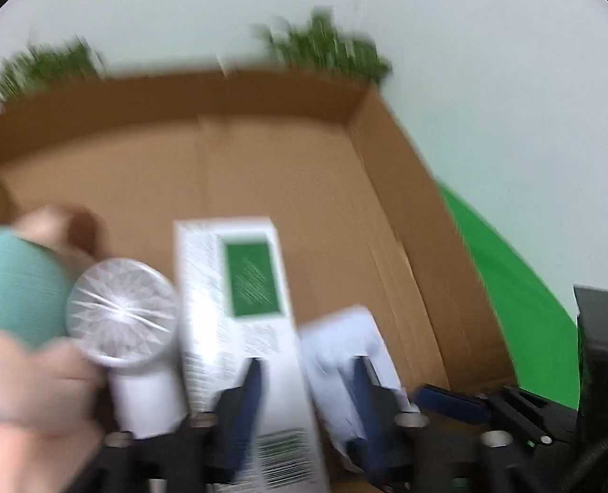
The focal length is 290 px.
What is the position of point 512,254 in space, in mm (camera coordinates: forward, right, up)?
(542, 475, -2)

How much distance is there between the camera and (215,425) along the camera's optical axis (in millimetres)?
78

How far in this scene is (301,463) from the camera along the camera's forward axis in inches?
6.36

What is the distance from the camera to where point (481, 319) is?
0.757 ft

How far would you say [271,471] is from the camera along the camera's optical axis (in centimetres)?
15.2

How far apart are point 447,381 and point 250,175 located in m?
0.312

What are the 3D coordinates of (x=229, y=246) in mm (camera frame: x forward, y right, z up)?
(227, -59, 1)

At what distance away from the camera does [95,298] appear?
14.4 centimetres

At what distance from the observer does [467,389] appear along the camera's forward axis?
23.9 cm

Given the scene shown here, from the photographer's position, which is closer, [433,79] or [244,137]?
[244,137]

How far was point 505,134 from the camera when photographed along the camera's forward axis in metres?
0.550

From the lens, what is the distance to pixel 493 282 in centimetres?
42.5

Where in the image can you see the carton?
(250, 349)

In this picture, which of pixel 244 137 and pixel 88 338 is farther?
pixel 244 137

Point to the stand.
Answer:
(345,349)

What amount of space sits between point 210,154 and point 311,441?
302 mm

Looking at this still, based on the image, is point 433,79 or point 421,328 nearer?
point 421,328

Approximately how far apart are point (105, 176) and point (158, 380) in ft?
0.753

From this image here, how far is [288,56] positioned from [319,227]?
93.4 centimetres
